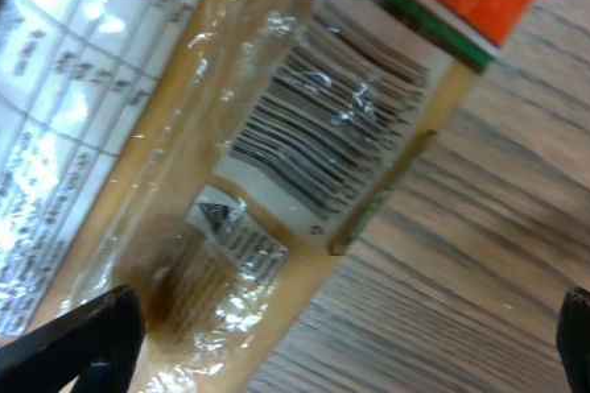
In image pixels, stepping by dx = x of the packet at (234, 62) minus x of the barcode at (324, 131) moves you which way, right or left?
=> Left
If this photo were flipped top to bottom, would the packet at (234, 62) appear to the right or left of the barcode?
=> Left
